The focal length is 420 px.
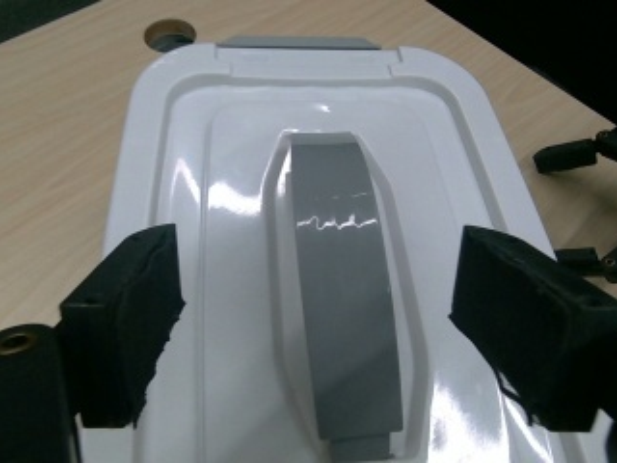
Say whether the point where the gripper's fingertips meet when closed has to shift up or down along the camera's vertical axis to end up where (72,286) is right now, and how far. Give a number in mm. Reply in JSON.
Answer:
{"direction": "down", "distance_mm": 29}

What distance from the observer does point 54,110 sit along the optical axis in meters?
0.336

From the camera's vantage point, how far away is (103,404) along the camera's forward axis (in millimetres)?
68

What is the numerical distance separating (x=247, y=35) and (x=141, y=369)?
15.69 inches

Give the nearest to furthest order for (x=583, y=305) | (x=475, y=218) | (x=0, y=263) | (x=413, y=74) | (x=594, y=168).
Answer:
1. (x=583, y=305)
2. (x=475, y=218)
3. (x=413, y=74)
4. (x=0, y=263)
5. (x=594, y=168)

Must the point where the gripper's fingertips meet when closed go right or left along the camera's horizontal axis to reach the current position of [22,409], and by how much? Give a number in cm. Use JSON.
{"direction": "left", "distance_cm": 3.7}

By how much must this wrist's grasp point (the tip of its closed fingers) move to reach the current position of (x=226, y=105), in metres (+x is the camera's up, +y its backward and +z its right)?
(0.071, -0.093, -0.043)

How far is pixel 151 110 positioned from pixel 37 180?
0.574 feet

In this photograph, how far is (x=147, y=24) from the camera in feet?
1.307

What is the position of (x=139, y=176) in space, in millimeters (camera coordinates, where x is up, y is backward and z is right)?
(24, -177, -73)

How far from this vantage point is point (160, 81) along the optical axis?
0.198 metres

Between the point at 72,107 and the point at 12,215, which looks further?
the point at 72,107

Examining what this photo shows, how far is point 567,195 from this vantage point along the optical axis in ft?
1.171

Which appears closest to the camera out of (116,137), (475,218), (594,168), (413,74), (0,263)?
(475,218)

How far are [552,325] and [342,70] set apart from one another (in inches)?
6.93

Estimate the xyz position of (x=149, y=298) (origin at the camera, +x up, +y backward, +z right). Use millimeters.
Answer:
(-13, -78, -30)

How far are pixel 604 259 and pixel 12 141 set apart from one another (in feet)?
1.438

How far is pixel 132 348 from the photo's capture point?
0.229 feet

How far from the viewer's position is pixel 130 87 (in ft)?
1.173

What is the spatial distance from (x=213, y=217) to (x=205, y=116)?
0.054 m

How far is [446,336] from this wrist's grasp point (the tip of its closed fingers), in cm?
9.1

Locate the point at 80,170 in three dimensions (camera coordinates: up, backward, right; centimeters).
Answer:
(4.7, -31.2, -17.7)

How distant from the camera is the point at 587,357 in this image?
6.9cm

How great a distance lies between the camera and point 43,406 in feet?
0.162

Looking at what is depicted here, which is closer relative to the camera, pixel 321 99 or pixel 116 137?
pixel 321 99

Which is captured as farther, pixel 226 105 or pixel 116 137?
pixel 116 137

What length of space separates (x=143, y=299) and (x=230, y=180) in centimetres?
12.2
